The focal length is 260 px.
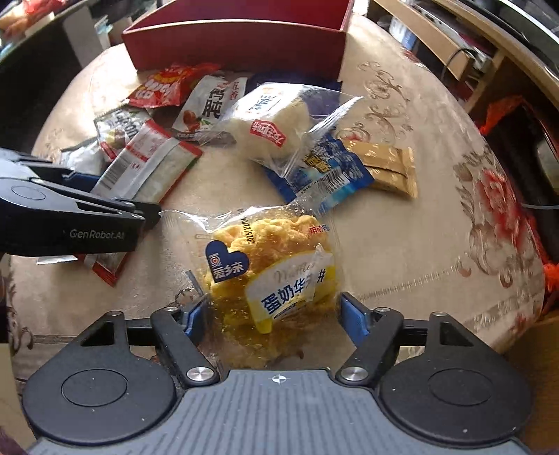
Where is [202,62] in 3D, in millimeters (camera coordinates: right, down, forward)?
(-93, -209, 252)

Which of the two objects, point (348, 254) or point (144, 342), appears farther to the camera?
point (348, 254)

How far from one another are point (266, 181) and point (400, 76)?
0.790ft

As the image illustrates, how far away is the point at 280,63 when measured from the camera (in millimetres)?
236

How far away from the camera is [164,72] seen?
0.24m

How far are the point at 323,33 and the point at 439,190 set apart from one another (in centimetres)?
18.3

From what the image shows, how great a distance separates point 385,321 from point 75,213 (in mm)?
137

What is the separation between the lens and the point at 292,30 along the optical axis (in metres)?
0.20

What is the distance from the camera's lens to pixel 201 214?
188 millimetres

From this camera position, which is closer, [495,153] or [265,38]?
[265,38]

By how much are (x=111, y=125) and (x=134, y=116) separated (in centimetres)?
2.5

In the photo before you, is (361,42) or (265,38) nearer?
(265,38)

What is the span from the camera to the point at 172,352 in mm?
65

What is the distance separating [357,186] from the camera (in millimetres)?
185

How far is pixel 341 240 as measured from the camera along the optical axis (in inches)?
7.16

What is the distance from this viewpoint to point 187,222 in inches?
7.30

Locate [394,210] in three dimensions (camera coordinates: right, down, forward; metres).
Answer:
(0.091, -0.021, 0.191)
